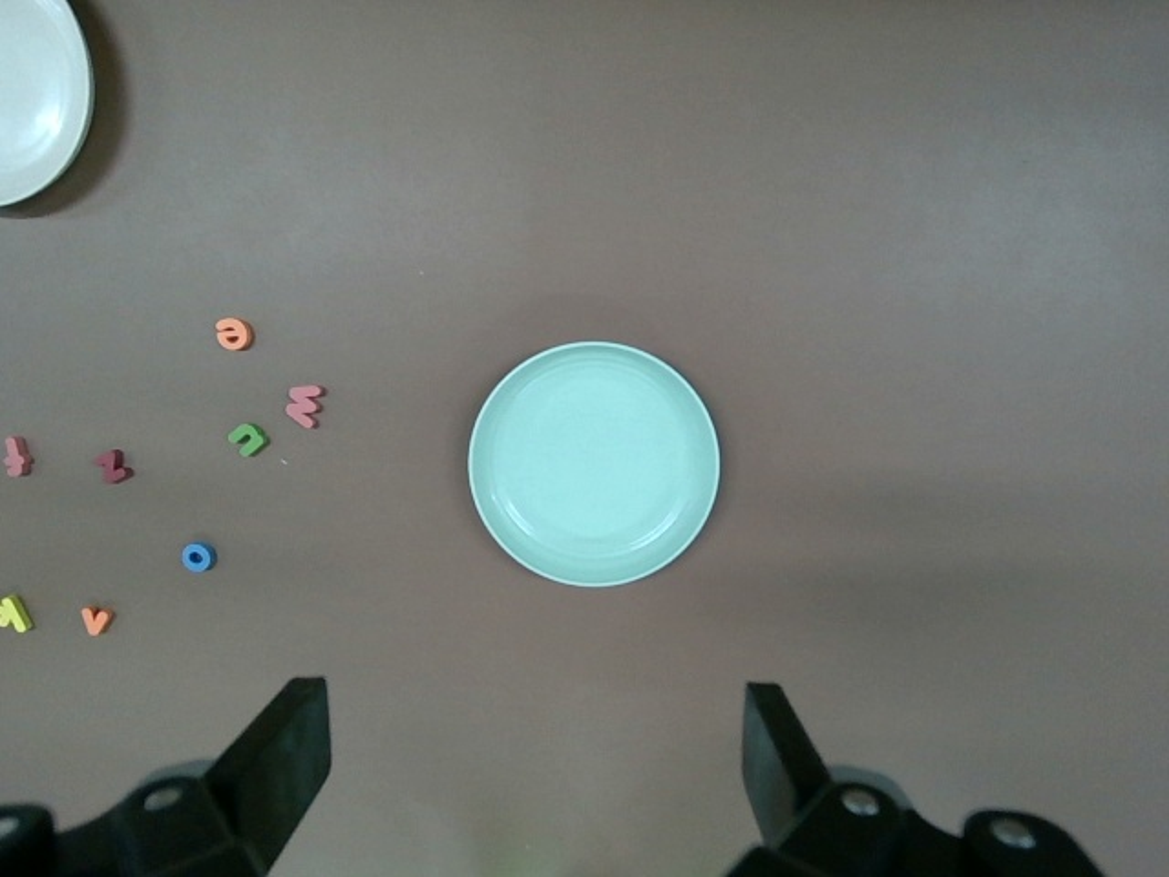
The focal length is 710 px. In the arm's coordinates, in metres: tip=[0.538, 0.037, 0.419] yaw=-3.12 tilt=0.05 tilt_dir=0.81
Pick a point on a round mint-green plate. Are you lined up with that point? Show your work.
Round mint-green plate: at (594, 443)
Where the gripper would land: (590, 435)
Offset right in the picture ≈ 0.004 m
Offset up in the picture ≈ -0.005 m
Picture right, in the arm's axes = (cos(yaw), sin(yaw)) = (cos(-3.12), sin(-3.12)) = (-1.000, -0.022)
Picture up, in the arm's axes = (-sin(yaw), cos(yaw)) = (0.022, -1.000)
Move = offset right × picture right + offset up × picture up = 0.004 × (-1.000, -0.022) + (-0.005) × (0.022, -1.000) = (-0.004, 0.005) m
Target = tip + move = (0.538, 0.037) + (-0.004, 0.005) = (0.534, 0.042) m
Length of the move = √((-0.004)² + 0.005²) = 0.006 m
Lined up (within 0.02 m)? 0.006 < 0.02, so yes
